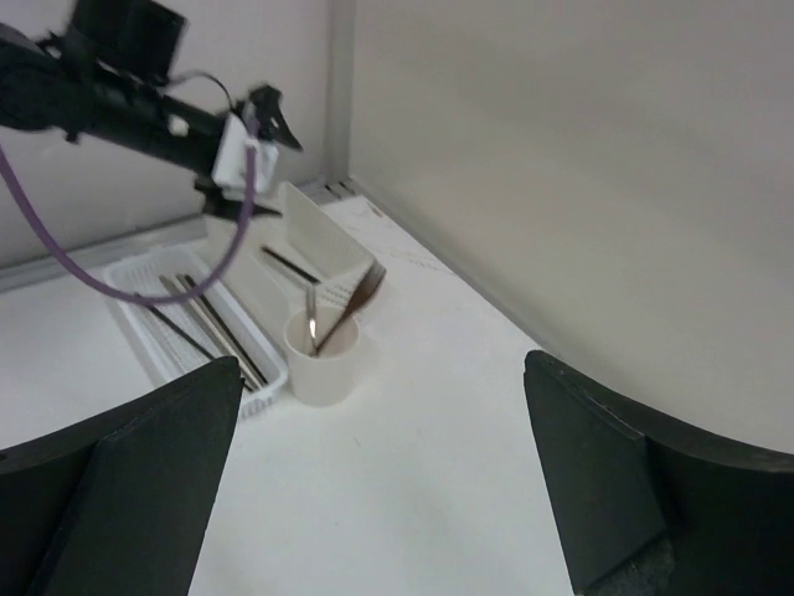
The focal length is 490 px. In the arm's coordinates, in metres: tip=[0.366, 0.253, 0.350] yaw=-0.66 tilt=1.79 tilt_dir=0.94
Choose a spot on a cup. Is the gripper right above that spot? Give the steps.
Cup: pixel (324, 379)
Going straight down, the gripper lands: below the image
Offset right in the image: about -0.037 m
Offset up in the image: about 0.233 m
Image right, in the arm's axes = (cos(yaw), sin(yaw)) = (cos(-0.66), sin(-0.66)) = (0.790, -0.613)
Image up, in the arm's axes = (-sin(yaw), cos(yaw)) = (0.613, 0.790)
Move = offset right * image right + offset up * image up = -0.037 * (0.790, -0.613) + 0.233 * (0.613, 0.790) = (0.114, 0.207) m
Goal = tip + move = (0.366, 0.253) + (0.114, 0.207) = (0.480, 0.460) m
Length of the move = sqrt(0.114^2 + 0.207^2) = 0.236 m
Lined up (within 0.02 m)? 0.236 >= 0.02, so no
